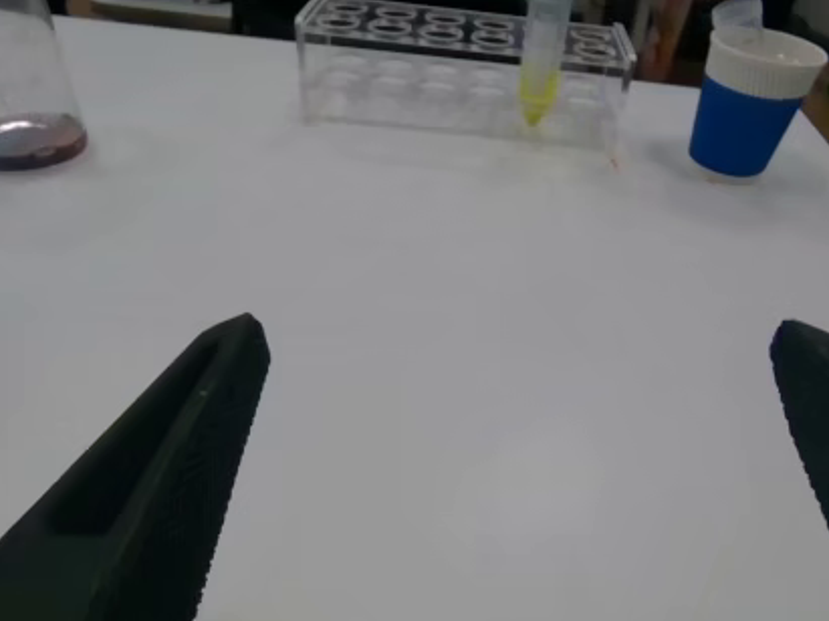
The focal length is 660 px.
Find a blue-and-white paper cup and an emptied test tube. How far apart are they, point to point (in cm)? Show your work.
Blue-and-white paper cup: pixel (765, 65), depth ≈ 42.1 cm
Emptied test tube: pixel (549, 39), depth ≈ 45.0 cm
Difference across the image ≈ 14.0 cm
Depth difference = 45.0 − 42.1 = 2.9 cm
Straight-line distance = √(difference across the image² + depth difference²) = √(14.0² + 2.9²) = 14.3 cm
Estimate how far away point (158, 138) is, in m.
0.460
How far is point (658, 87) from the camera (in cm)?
61.5
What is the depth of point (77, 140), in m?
0.426
